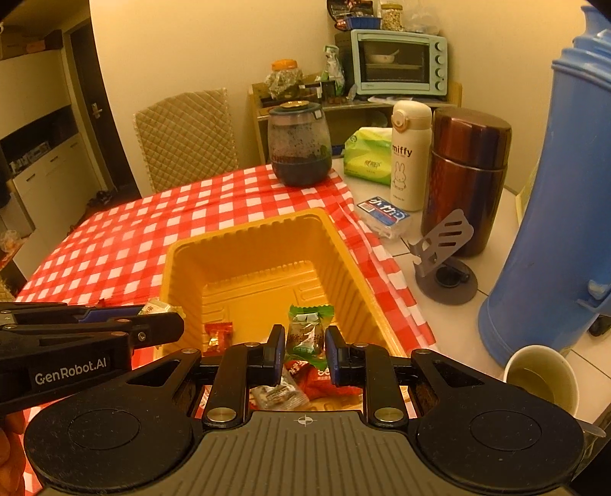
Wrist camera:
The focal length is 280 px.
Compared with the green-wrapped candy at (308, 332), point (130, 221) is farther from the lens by 42.7 centimeters.
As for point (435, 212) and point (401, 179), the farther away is point (401, 179).
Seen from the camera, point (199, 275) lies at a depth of 37.1 centimeters.
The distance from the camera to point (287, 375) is 25.0 centimeters.
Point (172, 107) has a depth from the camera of 98.3 centimeters.
